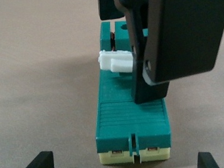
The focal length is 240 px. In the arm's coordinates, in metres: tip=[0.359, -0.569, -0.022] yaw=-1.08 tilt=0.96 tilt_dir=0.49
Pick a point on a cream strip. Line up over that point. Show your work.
Cream strip: at (115, 158)
Spot straight below the gripper: (126, 166)
Error right in the picture: about -0.005 m
Error up in the picture: about -0.005 m (as if seen from straight overhead; perspective puts the point's pixel above the landing spot)
Picture right, in the arm's axes = (cos(yaw), sin(yaw)) = (cos(-1.08), sin(-1.08)) = (0.471, -0.882)
Picture up, in the arm's axes = (-sin(yaw), cos(yaw)) = (0.882, 0.471)
Move = error right * picture right + error up * picture up = -0.005 * (0.471, -0.882) + (-0.005) * (0.882, 0.471) = (-0.007, 0.002) m
New position = tip + move = (0.359, -0.569) + (-0.007, 0.002) = (0.352, -0.567) m
Distance to move = sqrt((-0.007)^2 + 0.002^2) = 0.007 m
Lined up already (within 0.02 m)? 0.007 < 0.02, so yes
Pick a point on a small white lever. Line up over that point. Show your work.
Small white lever: at (114, 61)
Spot straight below the gripper: (126, 166)
Error right in the picture: about -0.005 m
Error up in the picture: about 0.035 m
Picture right, in the arm's axes = (cos(yaw), sin(yaw)) = (cos(-1.08), sin(-1.08)) = (0.471, -0.882)
Picture up, in the arm's axes = (-sin(yaw), cos(yaw)) = (0.882, 0.471)
Move = error right * picture right + error up * picture up = -0.005 * (0.471, -0.882) + 0.035 * (0.882, 0.471) = (0.029, 0.021) m
New position = tip + move = (0.359, -0.569) + (0.029, 0.021) = (0.388, -0.548) m
Distance to move = sqrt(0.029^2 + 0.021^2) = 0.036 m
Lined up already (within 0.02 m)? 0.036 >= 0.02, so no
